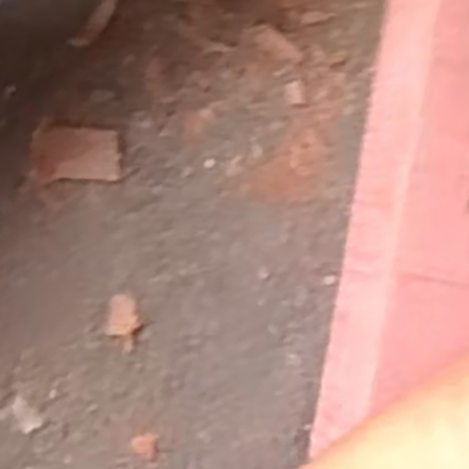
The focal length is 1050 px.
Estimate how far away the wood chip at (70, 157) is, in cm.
40.9
